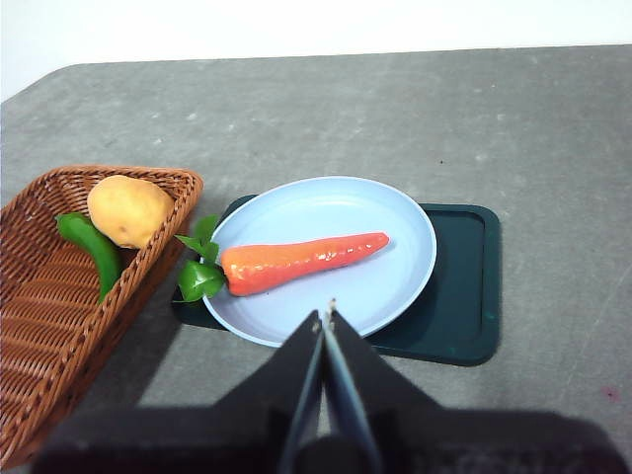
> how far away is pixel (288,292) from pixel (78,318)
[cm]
18.5cm.
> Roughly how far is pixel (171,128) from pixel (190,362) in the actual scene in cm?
39.9cm.
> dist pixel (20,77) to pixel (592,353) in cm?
114.9cm.
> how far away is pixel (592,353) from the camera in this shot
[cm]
30.1cm.
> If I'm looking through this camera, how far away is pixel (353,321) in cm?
33.7cm.
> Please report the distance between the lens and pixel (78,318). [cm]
38.5cm.
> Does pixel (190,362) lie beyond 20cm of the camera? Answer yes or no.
Yes.
